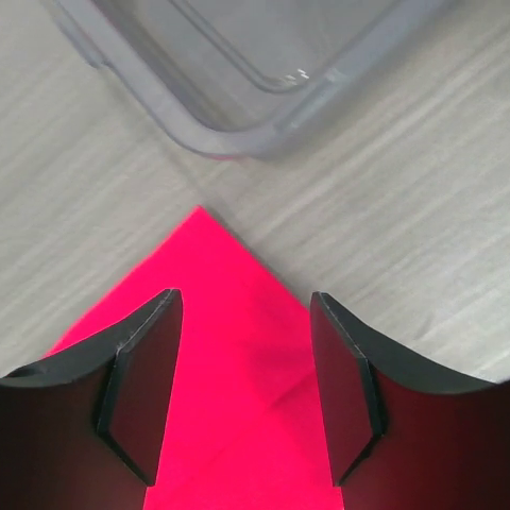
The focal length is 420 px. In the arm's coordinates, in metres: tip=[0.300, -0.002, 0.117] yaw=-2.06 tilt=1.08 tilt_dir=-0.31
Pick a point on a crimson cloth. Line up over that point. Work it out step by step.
Crimson cloth: at (243, 446)
Where the gripper would land: (301, 315)
Gap right in the image ≈ -0.035 m
Gap up in the image ≈ -0.077 m
Image right, in the arm's axes = (cos(yaw), sin(yaw)) = (cos(-2.06), sin(-2.06)) = (-0.470, -0.883)
Image up, in the arm's axes = (-sin(yaw), cos(yaw)) = (0.883, -0.470)
Move = gap right × image right + gap up × image up = -0.035 × (-0.470, -0.883) + (-0.077) × (0.883, -0.470) = (-0.052, 0.067) m
New position = tip + move = (0.300, -0.002) + (-0.052, 0.067) = (0.248, 0.065) m
Distance to move = √((-0.052)² + 0.067²) = 0.085 m
Already lined up (within 0.02 m)? 0.085 ≥ 0.02, so no
